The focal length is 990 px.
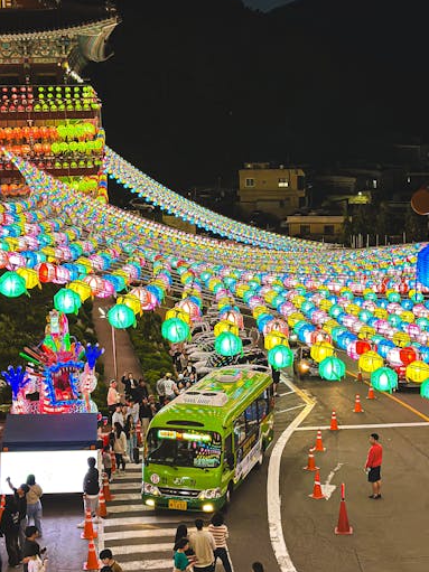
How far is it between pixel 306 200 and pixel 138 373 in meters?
51.5

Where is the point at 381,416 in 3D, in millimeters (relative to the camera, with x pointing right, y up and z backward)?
(4155, -3262, -24674)

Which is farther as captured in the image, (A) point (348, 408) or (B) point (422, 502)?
(A) point (348, 408)

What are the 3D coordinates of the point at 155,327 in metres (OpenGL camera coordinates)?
(-2.16, -1.51, -36.22)

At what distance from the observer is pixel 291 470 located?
1998 centimetres

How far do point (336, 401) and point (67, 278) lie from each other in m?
9.42

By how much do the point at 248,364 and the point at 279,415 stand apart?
1809 millimetres

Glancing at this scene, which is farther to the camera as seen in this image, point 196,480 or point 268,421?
point 268,421

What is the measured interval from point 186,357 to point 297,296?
938 cm

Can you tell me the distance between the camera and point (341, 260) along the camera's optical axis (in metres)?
28.0

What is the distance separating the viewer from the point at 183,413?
57.1 feet

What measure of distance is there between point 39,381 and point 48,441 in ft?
10.6

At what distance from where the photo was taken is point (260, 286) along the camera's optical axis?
886 inches

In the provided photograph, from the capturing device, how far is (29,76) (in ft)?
186

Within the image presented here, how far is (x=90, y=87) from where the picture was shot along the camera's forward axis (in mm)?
55005

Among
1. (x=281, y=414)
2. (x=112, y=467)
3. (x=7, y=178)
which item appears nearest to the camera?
(x=112, y=467)

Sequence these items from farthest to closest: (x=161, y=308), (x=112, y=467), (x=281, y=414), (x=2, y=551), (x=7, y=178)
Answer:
(x=7, y=178)
(x=161, y=308)
(x=281, y=414)
(x=112, y=467)
(x=2, y=551)

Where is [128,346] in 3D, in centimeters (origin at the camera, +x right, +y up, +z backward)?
(-295, -207, -3407)

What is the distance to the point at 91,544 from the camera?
15.0 meters

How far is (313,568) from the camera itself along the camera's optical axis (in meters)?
14.6

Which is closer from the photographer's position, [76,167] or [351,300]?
[351,300]

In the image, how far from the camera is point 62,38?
184ft

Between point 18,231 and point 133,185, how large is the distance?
56.6 ft
